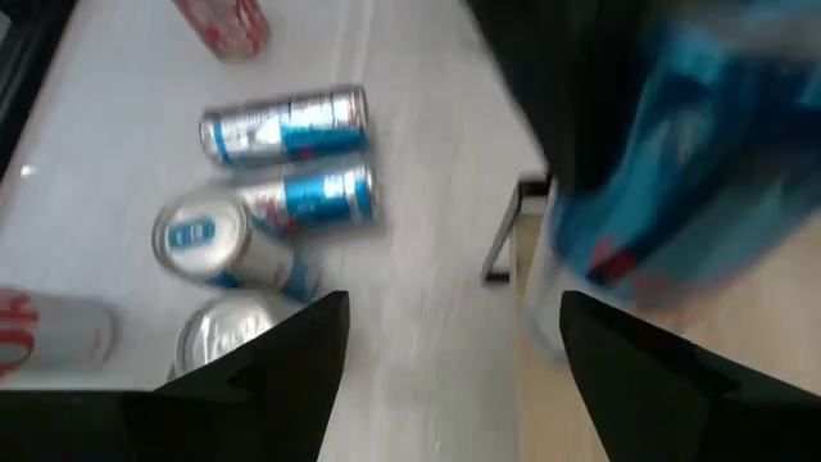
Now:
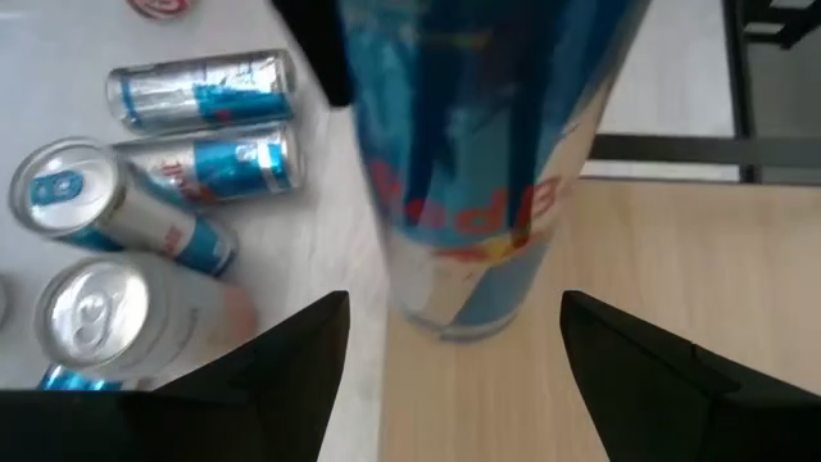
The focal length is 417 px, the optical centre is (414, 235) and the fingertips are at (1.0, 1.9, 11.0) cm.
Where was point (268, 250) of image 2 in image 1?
[350, 278]
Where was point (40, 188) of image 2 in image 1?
[177, 234]
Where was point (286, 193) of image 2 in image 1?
[367, 223]
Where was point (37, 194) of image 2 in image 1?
[175, 240]
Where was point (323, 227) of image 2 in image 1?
[401, 255]
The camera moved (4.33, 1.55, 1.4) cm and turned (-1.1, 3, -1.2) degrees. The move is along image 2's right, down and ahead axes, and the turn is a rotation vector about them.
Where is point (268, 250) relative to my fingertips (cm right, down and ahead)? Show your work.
Match in image 1: (350, 278)
Lens distortion: small
Without the rotation = (350, 278) rotated by (1.1, -3, 1.2) degrees = (327, 269)
Parallax in x = 327 − 268 = 59 px
Pixels from centre = 327 − 414 = -87 px
Depth = (focal length × move right − pixels from centre × move ahead) ÷ parallax = (417 × 4.33 − (-87) × 1.4) ÷ 59 = (1805.61 − (-121.8)) ÷ 59 = 1927.41 ÷ 59 = 32.7 cm
Right of the camera = (x − centre x) × depth ÷ focal length = (268 − 414) × 32.7 ÷ 417 = -11.4 cm
Down from the camera = (y − centre y) × depth ÷ focal length = (250 − 235) × 32.7 ÷ 417 = 1.2 cm
From the fingertips = (right, down, depth) − fingertips = (-11.4, 1.2, 32.7) − (1.0, 1.9, 11.0) = (-12.4, -0.7, 21.7) cm
Would closing now pinch that exact spot? no
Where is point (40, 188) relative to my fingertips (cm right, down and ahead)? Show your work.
Match in image 1: (177, 234)
Lens distortion: small
Without the rotation = (177, 234) rotated by (1.1, -3, 1.2) degrees = (147, 220)
Parallax in x = 147 − 40 = 107 px
Pixels from centre = 147 − 414 = -267 px
Depth = (focal length × move right − pixels from centre × move ahead) ÷ parallax = (417 × 4.33 − (-267) × 1.4) ÷ 107 = (1805.61 − (-373.8)) ÷ 107 = 2179.41 ÷ 107 = 20.4 cm
Right of the camera ≈ -18.6 cm
Down from the camera ≈ -2.3 cm
From the fingertips = (right, down, depth) − fingertips = (-18.6, -2.3, 20.4) − (1.0, 1.9, 11.0) = (-19.6, -4.2, 9.4) cm
Would closing now pinch that exact spot? no
